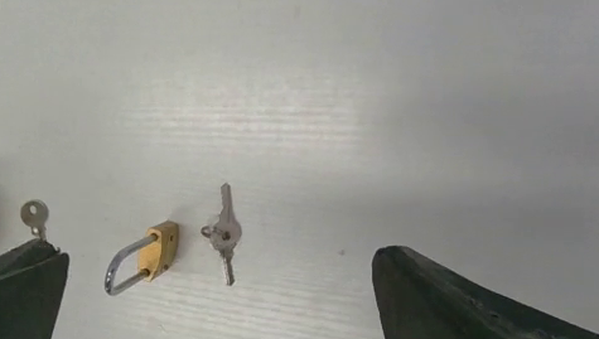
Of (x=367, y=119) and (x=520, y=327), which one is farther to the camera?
(x=367, y=119)

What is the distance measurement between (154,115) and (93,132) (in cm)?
4.2

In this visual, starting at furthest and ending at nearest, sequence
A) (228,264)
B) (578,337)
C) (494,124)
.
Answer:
1. (228,264)
2. (494,124)
3. (578,337)

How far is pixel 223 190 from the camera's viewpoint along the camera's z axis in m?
0.31

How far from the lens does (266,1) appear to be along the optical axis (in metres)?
0.30

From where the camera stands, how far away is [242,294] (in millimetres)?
312

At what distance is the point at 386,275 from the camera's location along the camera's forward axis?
141mm

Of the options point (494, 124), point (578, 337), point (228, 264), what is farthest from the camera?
point (228, 264)

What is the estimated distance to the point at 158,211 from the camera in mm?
316

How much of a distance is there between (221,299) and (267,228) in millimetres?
52

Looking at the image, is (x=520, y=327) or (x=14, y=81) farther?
(x=14, y=81)

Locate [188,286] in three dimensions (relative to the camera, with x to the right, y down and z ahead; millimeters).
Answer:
(-66, 70, 317)

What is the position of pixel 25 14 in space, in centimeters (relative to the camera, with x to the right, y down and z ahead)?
(-16.9, -9.6, 31.9)

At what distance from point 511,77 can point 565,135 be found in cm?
3.8

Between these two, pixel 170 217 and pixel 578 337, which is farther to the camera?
pixel 170 217

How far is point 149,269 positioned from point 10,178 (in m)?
0.12

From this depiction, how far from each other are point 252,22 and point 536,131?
0.507 ft

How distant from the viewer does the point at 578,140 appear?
0.28 m

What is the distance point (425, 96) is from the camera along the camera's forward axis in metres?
0.29

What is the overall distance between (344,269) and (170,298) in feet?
0.35

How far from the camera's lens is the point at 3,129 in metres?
0.33

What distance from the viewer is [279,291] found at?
1.012 feet

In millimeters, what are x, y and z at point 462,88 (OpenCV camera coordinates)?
(80, -40, 286)
